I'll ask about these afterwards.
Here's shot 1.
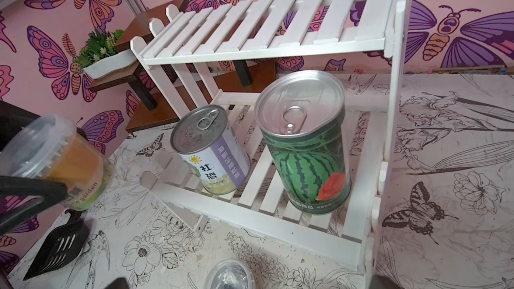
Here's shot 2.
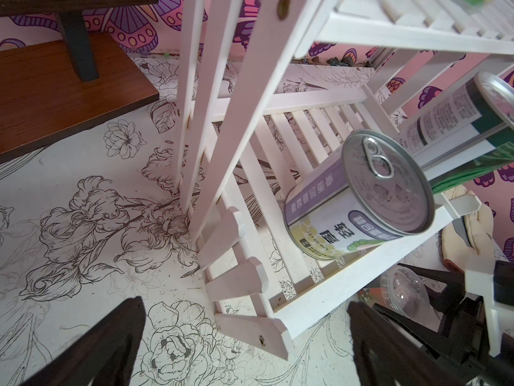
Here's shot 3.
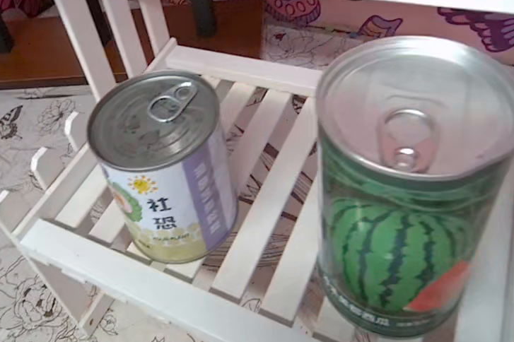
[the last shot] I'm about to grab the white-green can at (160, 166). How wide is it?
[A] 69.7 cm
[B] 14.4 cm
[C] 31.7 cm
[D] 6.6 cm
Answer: [D]
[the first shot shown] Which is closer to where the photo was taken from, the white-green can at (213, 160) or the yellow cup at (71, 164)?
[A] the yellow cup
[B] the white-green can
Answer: [A]
